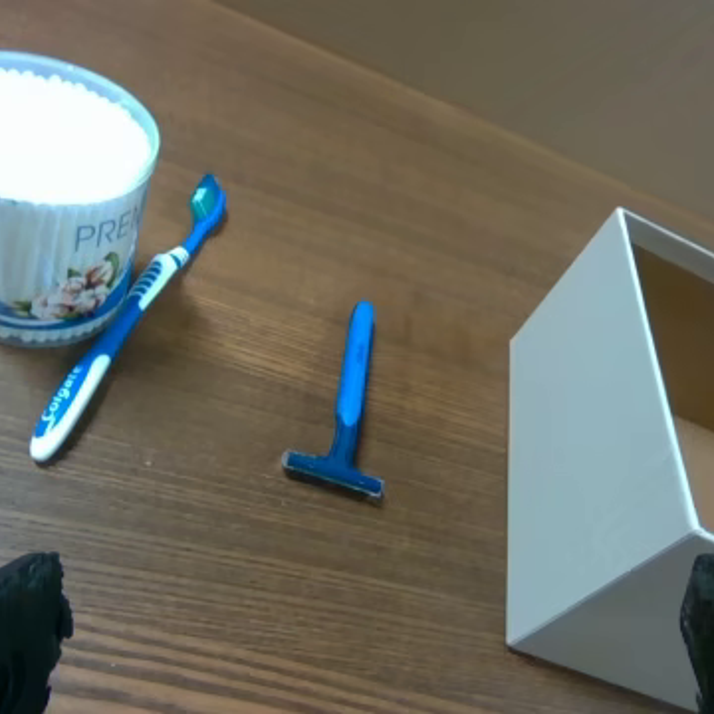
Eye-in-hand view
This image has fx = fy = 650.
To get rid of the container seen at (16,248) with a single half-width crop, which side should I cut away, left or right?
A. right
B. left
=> B.
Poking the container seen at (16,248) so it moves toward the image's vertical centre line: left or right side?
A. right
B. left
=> B.
